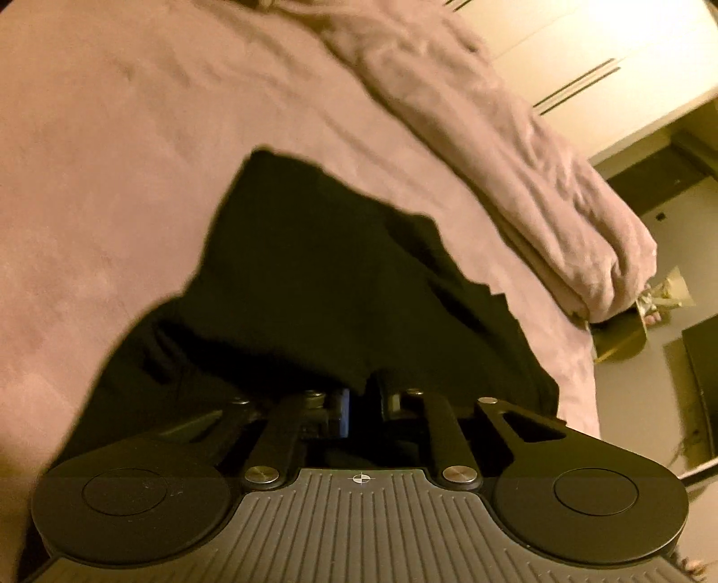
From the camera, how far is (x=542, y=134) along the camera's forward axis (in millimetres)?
562

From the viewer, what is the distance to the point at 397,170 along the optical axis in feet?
1.12

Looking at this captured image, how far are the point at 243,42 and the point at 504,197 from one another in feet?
1.41

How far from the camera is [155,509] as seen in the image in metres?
0.04

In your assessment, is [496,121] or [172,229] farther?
[496,121]

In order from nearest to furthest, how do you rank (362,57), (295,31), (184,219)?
(184,219)
(295,31)
(362,57)

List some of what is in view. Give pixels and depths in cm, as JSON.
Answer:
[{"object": "purple bed", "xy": [103, 180], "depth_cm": 13.4}]

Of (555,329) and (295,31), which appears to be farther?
(555,329)

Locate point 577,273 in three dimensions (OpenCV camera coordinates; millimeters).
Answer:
(418, -43, 541)

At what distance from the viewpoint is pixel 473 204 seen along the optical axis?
1.547 feet

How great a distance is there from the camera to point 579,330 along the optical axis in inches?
25.32

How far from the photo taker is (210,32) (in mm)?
239

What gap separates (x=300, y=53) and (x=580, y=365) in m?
0.70

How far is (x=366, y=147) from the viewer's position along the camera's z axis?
12.57 inches

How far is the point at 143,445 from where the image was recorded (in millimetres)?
61

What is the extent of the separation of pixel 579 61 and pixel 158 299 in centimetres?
221.5

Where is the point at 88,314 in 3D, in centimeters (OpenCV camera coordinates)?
(-11.6, 0.8, 11.0)

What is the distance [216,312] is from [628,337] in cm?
242.9
